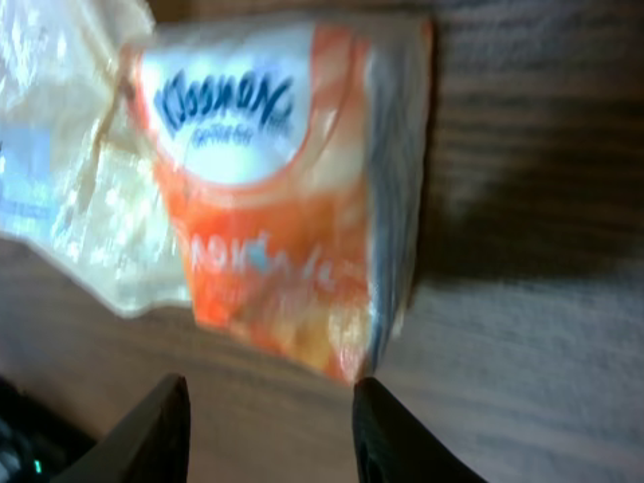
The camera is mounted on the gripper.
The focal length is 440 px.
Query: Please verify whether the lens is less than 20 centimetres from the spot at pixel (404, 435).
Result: yes
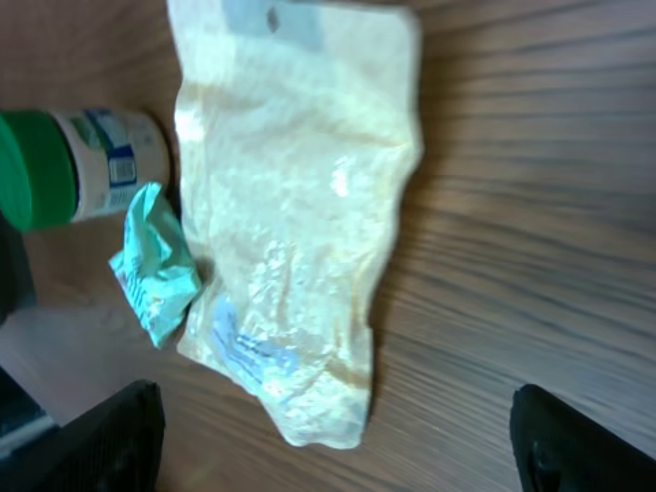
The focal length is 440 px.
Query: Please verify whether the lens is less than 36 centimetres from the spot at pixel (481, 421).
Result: yes
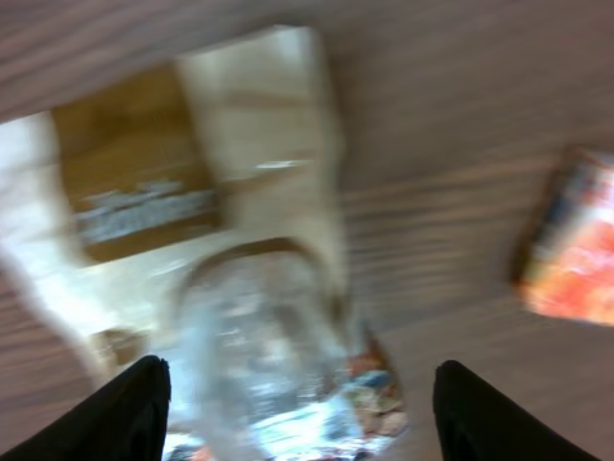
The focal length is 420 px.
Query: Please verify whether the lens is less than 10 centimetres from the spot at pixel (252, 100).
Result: no
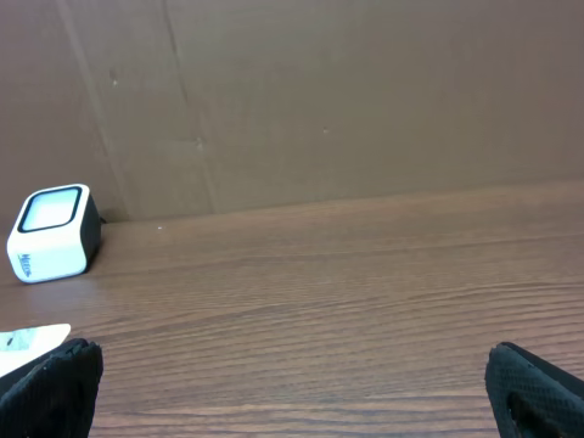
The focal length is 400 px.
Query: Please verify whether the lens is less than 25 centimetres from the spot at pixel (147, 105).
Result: no
